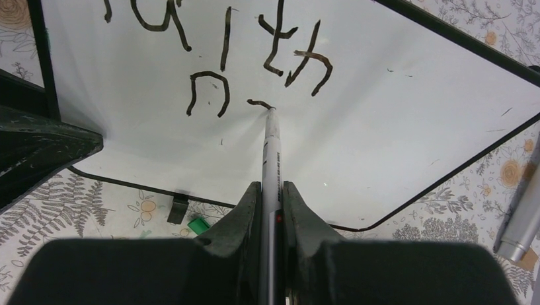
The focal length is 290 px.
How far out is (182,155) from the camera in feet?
0.716

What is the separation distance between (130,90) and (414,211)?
35.0cm

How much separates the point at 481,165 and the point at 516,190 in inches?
3.31

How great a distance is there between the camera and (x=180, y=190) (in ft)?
0.834

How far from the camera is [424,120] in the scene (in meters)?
0.192

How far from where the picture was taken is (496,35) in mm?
393

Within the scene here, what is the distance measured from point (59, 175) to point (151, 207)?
8.1 centimetres

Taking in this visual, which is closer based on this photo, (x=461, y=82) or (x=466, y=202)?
(x=461, y=82)

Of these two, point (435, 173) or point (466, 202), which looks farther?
point (466, 202)

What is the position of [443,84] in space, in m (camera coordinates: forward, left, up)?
(0.171, -0.106, 0.042)

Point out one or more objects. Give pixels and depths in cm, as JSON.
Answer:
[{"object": "board", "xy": [387, 124], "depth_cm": 19.5}, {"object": "pen", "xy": [272, 144], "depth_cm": 15.5}]

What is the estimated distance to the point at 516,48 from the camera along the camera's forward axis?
405 mm

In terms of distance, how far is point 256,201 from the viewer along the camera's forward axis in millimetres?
113

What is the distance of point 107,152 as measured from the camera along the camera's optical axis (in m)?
0.215

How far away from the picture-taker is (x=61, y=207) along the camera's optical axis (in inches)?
9.81

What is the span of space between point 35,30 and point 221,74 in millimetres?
94

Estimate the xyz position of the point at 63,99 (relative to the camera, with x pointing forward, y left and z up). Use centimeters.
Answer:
(17.6, 12.7, 3.3)

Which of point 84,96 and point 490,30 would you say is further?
point 490,30
